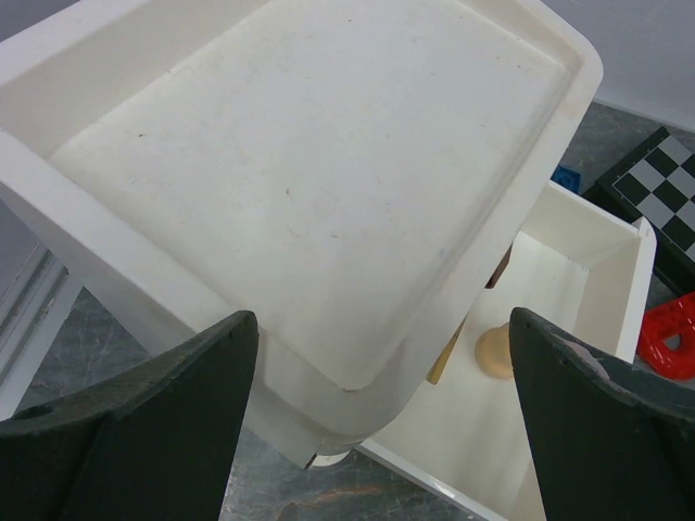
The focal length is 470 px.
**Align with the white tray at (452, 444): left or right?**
right

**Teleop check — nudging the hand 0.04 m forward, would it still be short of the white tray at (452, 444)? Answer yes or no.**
no

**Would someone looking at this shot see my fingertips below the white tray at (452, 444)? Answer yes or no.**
no

